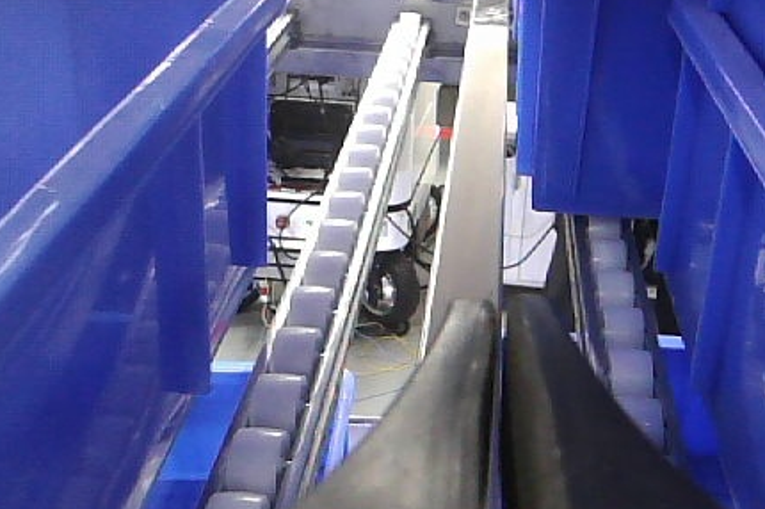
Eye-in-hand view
Input: Relative to where the hand is now, is the deep blue bin at x=102, y=80 left or right?
Output: left
Input: Along the approach direction, how far is the deep blue bin at x=102, y=80 past the fingertips (cm)? A rough figure will do. Spell it out.
Output: thirty-five centimetres
